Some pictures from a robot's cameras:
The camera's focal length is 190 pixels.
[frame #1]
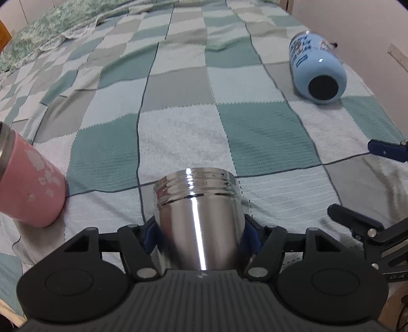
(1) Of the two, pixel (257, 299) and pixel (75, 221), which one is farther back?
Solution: pixel (75, 221)
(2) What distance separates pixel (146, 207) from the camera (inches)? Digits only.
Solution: 6.8
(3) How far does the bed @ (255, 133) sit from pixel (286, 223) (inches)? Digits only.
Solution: 4.2
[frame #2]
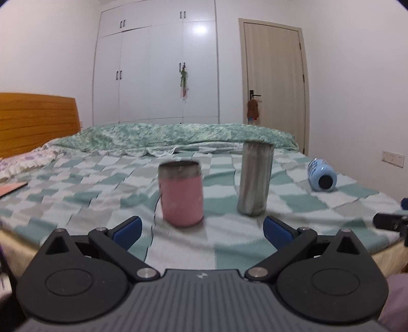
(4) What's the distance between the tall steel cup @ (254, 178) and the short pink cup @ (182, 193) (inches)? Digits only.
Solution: 5.7
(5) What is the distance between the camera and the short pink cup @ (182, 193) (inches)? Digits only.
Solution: 12.7
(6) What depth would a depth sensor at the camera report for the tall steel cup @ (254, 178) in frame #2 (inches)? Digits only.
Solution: 14.3
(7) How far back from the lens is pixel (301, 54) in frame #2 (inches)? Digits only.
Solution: 79.4
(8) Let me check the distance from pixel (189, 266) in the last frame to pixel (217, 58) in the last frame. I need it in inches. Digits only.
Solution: 95.2
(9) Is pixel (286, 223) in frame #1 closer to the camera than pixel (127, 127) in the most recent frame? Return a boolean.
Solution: true
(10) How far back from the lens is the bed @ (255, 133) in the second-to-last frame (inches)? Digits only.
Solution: 8.3
